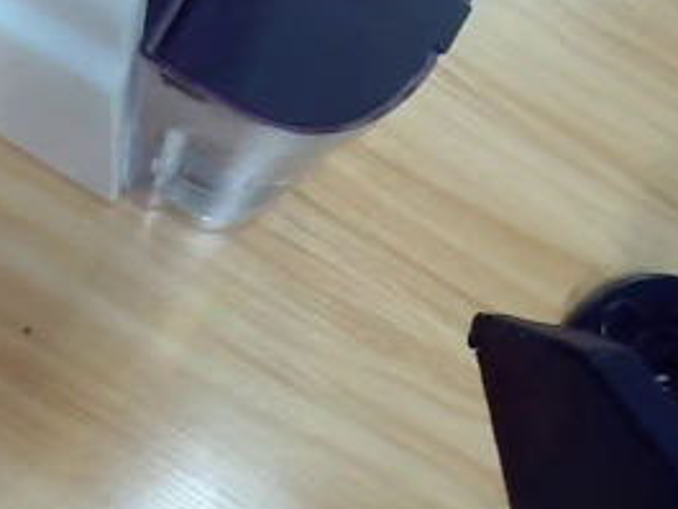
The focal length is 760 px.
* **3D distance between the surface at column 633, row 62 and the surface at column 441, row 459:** 0.229 meters.
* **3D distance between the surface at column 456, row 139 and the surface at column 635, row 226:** 0.105 meters.
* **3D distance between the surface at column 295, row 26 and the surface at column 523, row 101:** 0.238 meters.
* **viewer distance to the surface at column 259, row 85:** 0.212 meters.
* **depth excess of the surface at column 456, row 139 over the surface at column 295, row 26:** 0.200 meters.
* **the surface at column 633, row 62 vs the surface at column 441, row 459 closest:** The surface at column 441, row 459.
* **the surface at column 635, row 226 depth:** 0.441 meters.
